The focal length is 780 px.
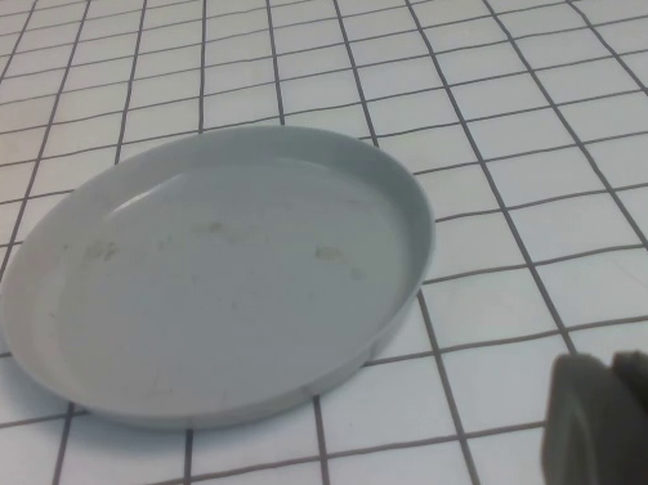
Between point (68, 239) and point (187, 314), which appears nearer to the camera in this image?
point (187, 314)

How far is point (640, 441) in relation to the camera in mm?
88

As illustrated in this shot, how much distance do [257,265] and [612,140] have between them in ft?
0.639

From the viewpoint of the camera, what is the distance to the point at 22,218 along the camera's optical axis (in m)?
0.448

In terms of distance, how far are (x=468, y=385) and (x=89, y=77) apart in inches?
15.98

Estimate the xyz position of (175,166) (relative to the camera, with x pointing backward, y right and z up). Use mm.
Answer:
(-439, -83, 43)

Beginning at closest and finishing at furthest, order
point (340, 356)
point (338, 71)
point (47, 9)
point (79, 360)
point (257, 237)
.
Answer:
1. point (340, 356)
2. point (79, 360)
3. point (257, 237)
4. point (338, 71)
5. point (47, 9)

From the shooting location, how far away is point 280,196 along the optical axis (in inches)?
16.22

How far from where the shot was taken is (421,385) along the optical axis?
301 millimetres

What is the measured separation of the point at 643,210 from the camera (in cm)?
36.3

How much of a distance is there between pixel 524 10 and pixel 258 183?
24.8 centimetres

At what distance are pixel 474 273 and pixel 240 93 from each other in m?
0.243

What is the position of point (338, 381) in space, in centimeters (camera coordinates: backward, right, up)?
(-30.2, 0.6, -5.4)

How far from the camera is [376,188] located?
39.5cm

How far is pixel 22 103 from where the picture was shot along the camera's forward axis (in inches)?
22.39

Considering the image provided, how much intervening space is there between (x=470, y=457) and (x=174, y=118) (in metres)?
0.321

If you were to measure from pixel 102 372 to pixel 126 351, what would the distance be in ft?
0.046

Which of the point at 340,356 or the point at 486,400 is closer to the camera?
the point at 486,400

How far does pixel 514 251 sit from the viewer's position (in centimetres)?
35.4

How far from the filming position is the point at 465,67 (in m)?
0.498

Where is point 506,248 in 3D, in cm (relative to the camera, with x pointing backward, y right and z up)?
(-35.6, 8.3, -0.3)

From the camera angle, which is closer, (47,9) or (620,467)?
(620,467)

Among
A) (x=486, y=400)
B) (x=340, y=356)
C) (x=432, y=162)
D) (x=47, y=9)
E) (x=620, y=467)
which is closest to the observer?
(x=620, y=467)
